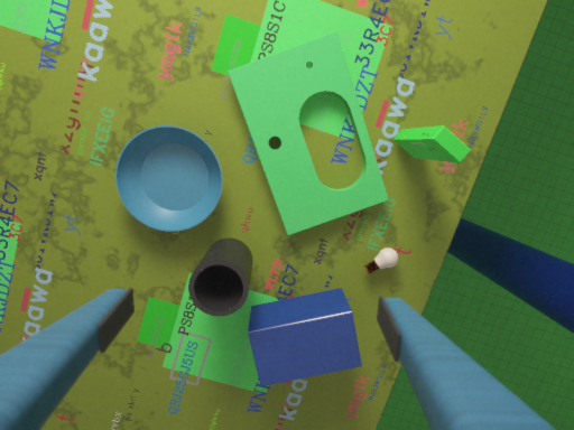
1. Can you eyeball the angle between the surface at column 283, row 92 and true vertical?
90 degrees
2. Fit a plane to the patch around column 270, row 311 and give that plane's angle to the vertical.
0 degrees
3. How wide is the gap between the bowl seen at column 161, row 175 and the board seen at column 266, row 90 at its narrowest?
0.037 metres
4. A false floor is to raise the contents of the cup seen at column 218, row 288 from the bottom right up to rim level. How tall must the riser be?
0.075 metres
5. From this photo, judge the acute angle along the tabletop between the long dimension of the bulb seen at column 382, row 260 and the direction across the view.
31 degrees
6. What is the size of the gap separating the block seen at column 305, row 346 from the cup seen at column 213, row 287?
0.029 metres
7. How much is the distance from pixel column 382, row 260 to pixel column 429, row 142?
0.136 metres
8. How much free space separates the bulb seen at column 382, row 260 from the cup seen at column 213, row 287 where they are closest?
0.113 metres
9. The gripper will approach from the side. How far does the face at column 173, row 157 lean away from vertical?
90 degrees
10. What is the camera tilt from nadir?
11 degrees
